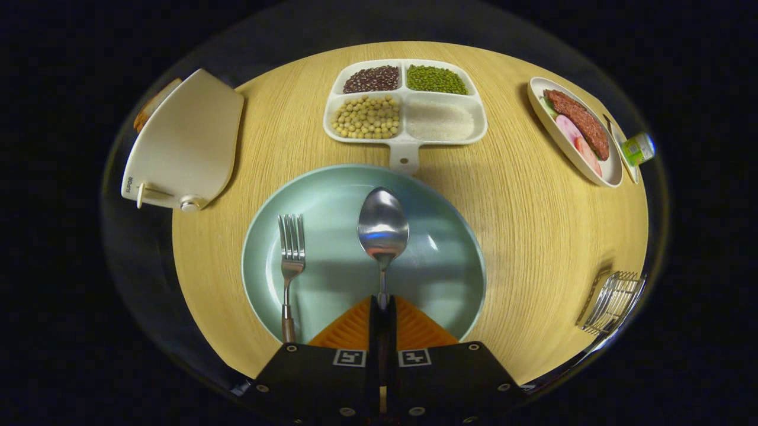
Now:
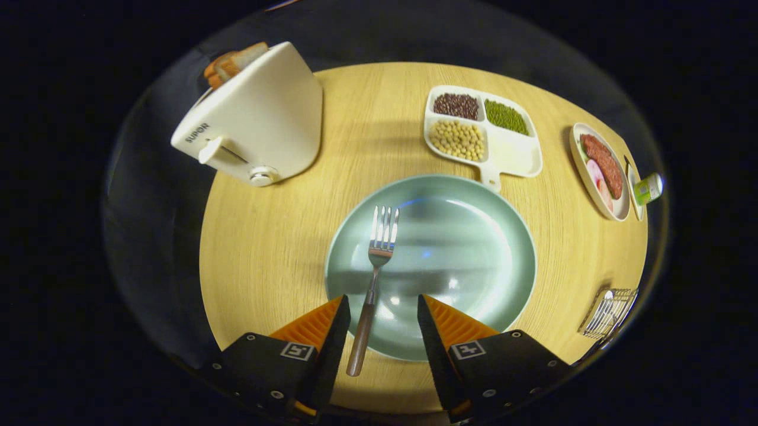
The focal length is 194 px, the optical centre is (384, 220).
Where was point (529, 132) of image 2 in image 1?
[467, 91]
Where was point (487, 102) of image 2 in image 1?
[410, 67]
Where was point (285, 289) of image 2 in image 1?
[237, 304]
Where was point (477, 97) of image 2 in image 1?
[398, 65]
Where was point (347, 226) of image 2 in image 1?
[252, 241]
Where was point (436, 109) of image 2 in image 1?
[346, 89]
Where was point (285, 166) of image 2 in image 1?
[205, 190]
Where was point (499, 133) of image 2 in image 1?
[421, 98]
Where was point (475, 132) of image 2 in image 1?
[389, 103]
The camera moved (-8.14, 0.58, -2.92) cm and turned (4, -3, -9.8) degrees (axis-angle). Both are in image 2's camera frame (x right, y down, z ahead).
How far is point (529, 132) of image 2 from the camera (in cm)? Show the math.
Match in image 1: (467, 91)
Lens distortion: too large to triangulate
Estimated depth ≈ 19.7 cm
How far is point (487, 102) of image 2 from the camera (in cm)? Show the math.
Match in image 1: (410, 67)
Lens distortion: too large to triangulate
Estimated depth ≈ 21.8 cm
